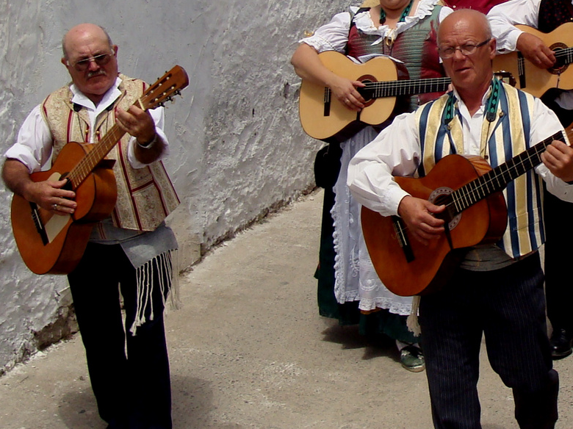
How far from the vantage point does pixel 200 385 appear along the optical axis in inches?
208

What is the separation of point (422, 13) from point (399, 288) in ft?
5.78

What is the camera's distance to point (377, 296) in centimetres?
540

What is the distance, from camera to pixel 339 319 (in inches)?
223

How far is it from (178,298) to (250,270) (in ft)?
6.42

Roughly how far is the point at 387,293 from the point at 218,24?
212 centimetres

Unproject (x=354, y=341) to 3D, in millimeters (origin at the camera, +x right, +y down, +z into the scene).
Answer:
(333, 622, 5716)

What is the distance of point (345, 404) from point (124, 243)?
1270mm

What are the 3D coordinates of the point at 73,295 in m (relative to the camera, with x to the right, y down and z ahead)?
(-0.82, 0.31, 4.54)

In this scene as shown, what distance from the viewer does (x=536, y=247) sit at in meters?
3.77

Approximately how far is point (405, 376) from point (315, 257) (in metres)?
1.66

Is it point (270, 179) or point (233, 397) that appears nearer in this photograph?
point (233, 397)

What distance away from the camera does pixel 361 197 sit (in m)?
3.88

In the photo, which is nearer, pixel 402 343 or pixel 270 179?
pixel 402 343

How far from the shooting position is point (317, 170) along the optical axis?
549 centimetres

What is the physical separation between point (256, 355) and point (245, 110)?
1.99m

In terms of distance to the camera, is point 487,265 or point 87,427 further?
point 87,427

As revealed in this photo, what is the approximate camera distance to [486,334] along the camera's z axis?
3891 mm

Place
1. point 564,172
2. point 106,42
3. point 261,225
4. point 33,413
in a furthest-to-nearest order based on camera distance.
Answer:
point 261,225
point 33,413
point 106,42
point 564,172

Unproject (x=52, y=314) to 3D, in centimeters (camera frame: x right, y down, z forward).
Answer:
(-112, 47, 564)

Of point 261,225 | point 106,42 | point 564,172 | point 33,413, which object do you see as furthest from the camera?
point 261,225

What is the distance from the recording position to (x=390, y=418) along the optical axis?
4.86 m

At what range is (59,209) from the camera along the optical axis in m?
4.16
